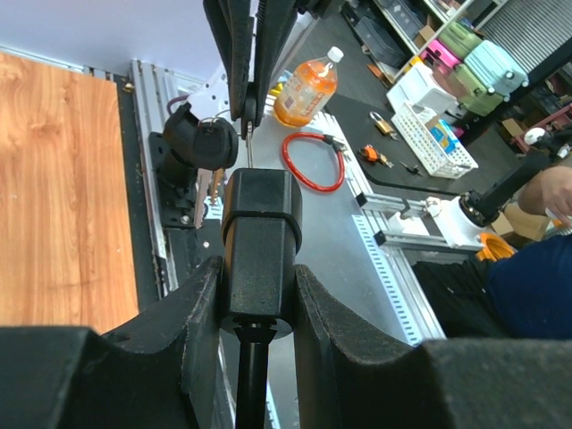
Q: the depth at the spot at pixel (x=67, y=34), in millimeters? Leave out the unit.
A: 693
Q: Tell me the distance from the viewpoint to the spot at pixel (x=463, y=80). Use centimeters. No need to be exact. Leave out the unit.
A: 385
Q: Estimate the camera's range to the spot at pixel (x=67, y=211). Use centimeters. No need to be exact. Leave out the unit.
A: 50
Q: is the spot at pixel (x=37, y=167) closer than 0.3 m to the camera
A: no
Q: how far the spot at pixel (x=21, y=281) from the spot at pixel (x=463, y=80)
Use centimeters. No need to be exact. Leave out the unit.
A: 420
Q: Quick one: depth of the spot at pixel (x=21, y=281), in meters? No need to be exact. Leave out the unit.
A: 0.42
